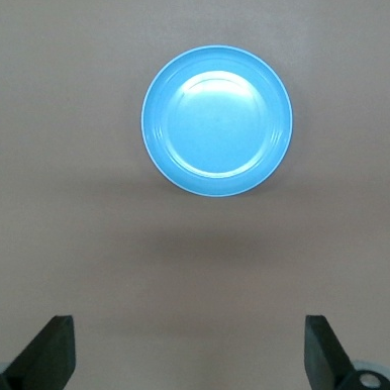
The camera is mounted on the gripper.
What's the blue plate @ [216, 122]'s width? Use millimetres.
199 millimetres
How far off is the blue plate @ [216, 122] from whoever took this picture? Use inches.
20.8 inches
